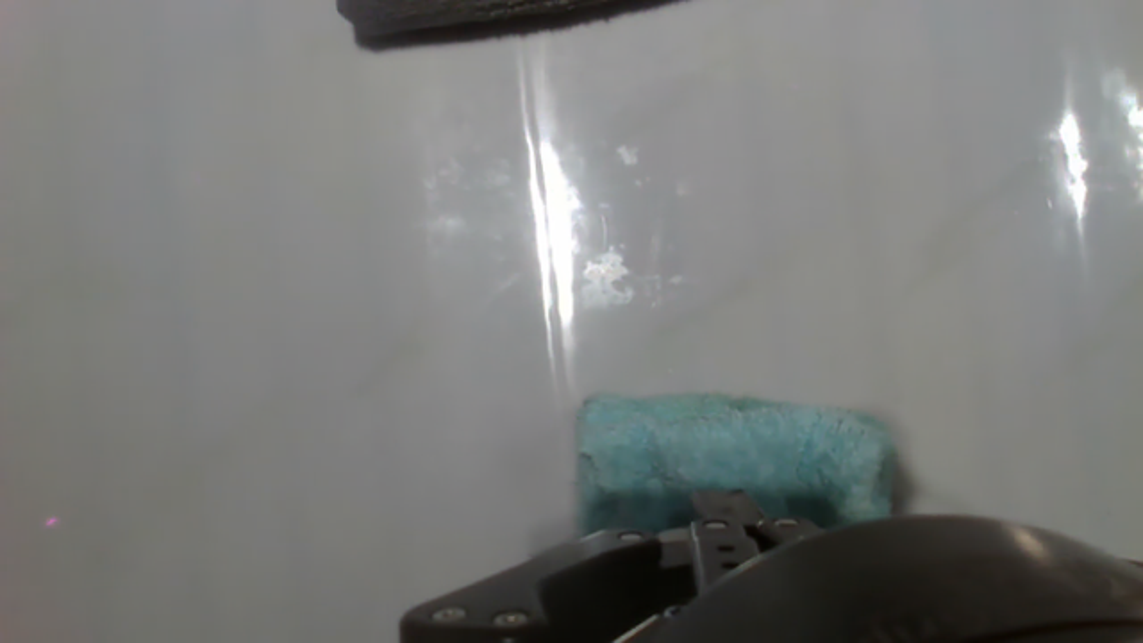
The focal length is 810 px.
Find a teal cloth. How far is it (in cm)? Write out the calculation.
Pixel: (668, 445)
Endpoints: (578, 464), (894, 457)
Size in pixels = √((894 − 578)² + (464 − 457)²) = 316 px
True size ≈ 12.9 cm
Distance = focal length × true size ÷ size in pixels = 810 × 12.9 ÷ 316 = 33.1 cm
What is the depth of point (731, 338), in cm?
37.0
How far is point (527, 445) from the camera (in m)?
0.367
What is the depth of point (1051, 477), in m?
0.369
